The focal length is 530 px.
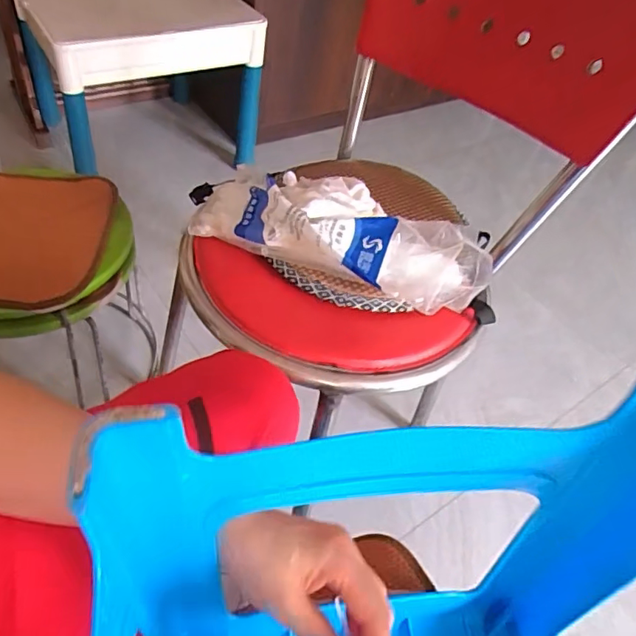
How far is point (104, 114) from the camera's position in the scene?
4.914 ft

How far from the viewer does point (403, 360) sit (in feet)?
1.975

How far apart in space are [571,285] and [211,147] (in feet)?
3.524

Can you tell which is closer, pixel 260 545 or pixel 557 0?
pixel 260 545

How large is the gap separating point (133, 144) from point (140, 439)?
147.3 centimetres

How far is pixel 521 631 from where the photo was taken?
460 millimetres

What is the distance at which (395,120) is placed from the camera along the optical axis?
192.1 cm

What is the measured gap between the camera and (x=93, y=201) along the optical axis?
768 millimetres

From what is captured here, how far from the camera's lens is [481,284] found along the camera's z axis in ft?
2.056

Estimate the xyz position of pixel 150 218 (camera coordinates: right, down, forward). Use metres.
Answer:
(-0.422, -0.251, 1.270)

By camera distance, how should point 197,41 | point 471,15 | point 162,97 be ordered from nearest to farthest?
point 471,15 < point 197,41 < point 162,97

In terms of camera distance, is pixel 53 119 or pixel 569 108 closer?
pixel 569 108

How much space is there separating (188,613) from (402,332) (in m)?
0.361

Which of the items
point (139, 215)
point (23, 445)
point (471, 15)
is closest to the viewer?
point (23, 445)

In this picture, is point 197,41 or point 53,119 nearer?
point 197,41

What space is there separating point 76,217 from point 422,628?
668 millimetres

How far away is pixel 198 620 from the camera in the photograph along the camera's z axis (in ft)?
1.379

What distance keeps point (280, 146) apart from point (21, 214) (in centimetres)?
104.9

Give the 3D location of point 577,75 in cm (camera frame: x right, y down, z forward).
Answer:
(28.5, -27.1, 60.0)

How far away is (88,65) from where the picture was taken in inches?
41.22

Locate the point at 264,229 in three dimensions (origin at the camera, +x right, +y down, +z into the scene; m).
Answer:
(-0.064, -0.106, 0.610)

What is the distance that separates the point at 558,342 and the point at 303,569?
1083mm

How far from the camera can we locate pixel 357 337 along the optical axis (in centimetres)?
62.8
